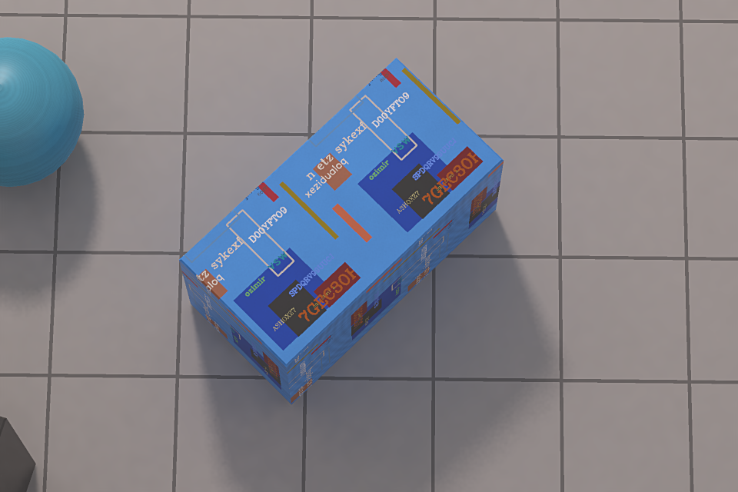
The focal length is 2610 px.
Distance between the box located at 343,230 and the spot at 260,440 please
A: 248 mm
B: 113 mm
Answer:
B: 113 mm
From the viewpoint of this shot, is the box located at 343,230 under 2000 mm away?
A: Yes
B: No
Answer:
A: Yes
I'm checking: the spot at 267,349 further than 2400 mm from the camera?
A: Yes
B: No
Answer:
B: No
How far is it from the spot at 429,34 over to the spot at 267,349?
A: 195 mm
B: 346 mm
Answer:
A: 195 mm
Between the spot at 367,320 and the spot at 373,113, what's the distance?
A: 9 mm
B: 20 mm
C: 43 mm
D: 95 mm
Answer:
D: 95 mm
